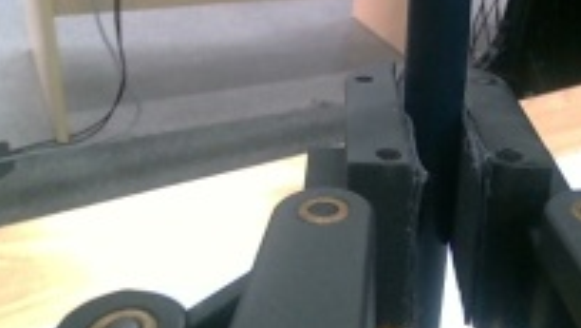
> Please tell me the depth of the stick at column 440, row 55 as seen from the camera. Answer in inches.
About 3.4 in.
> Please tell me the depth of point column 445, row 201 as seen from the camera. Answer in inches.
About 3.8 in.
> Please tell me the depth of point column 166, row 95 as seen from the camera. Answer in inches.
About 71.4 in.
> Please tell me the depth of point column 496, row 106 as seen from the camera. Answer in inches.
About 3.7 in.
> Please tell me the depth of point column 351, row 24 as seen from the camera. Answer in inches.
About 89.9 in.
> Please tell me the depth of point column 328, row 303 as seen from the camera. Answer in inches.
About 2.4 in.
